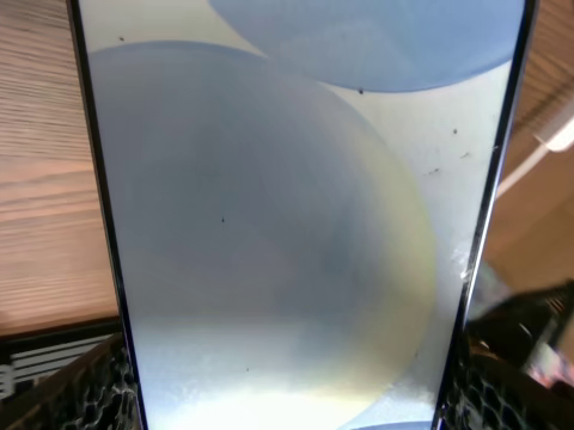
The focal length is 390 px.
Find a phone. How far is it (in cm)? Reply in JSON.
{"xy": [298, 118], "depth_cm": 7.0}
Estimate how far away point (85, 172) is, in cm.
24.7
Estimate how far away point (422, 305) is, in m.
0.09
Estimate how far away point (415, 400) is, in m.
0.09
